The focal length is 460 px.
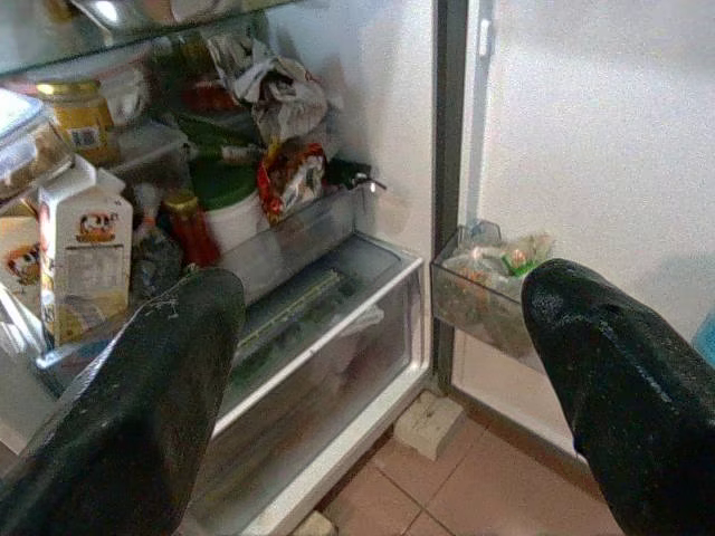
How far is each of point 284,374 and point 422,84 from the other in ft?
1.326

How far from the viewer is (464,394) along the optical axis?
0.850m

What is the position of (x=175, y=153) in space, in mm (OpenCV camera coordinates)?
(-226, -139, 560)

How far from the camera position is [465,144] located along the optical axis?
0.544 metres

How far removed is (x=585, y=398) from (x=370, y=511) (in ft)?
2.793

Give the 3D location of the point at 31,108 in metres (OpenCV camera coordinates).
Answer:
(-0.309, -0.149, 0.430)

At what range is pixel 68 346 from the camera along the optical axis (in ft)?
1.634

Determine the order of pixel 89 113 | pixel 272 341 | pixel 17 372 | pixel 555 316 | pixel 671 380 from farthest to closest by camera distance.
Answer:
pixel 272 341, pixel 89 113, pixel 17 372, pixel 555 316, pixel 671 380

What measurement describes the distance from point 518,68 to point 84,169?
45.3 centimetres

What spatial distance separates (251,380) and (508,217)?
38.2 centimetres

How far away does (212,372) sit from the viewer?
7.8 centimetres

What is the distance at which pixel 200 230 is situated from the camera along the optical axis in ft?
1.884

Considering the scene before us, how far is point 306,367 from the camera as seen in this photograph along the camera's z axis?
0.624 metres

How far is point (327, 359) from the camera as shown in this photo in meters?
0.656

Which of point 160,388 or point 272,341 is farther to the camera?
point 272,341

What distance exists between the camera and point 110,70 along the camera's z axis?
0.541 metres

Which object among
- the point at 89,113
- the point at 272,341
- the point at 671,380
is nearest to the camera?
the point at 671,380

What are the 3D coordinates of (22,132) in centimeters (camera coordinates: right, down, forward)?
(-31.4, -12.5, 42.5)

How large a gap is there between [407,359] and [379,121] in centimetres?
44.8

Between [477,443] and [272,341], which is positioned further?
[477,443]

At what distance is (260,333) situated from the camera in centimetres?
64.5

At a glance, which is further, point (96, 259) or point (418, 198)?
point (418, 198)

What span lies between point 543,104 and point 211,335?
468 mm
